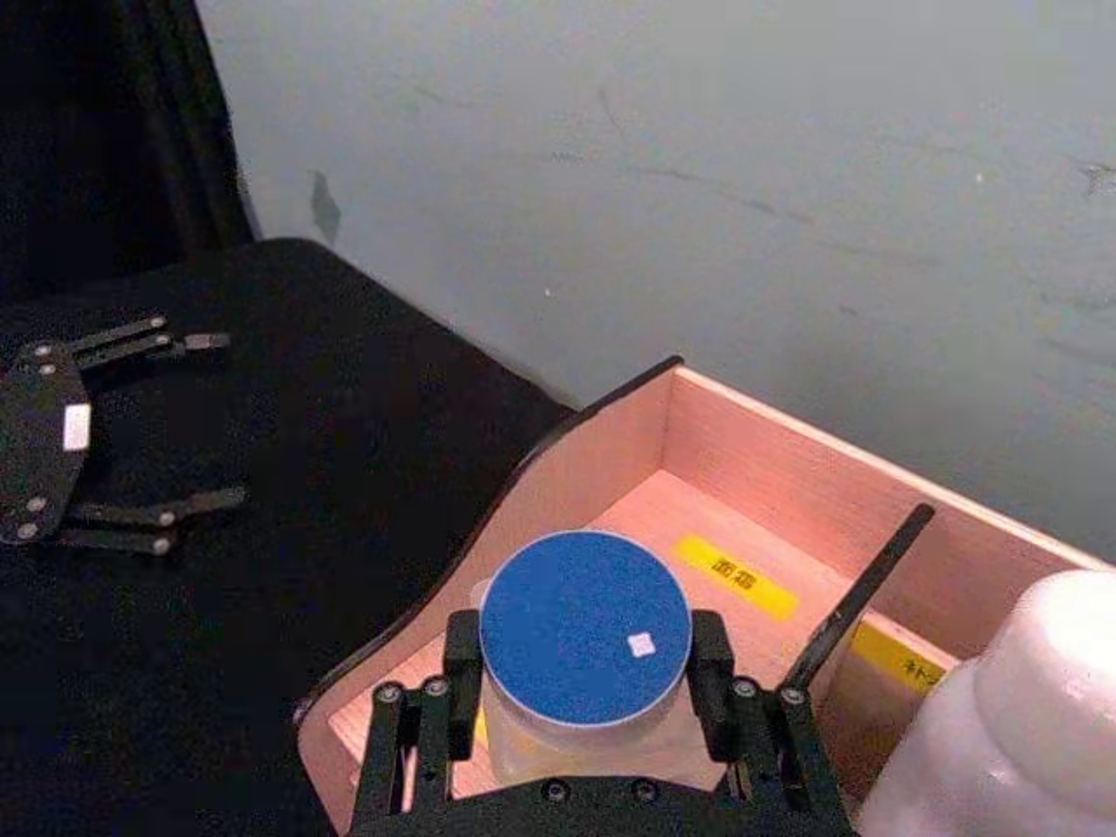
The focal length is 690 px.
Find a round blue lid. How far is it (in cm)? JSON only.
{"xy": [586, 628], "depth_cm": 14.7}
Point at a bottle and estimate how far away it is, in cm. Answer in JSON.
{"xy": [1005, 754], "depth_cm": 12.3}
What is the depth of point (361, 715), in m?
0.217
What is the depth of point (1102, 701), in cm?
10.7
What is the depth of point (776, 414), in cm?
25.8
